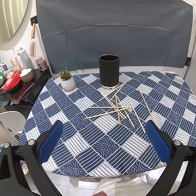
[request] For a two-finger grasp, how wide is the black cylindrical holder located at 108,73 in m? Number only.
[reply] 0.101
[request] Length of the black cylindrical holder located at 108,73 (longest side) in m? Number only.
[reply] 0.195
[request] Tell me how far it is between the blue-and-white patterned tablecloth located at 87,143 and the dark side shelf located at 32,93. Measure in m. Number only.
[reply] 0.442
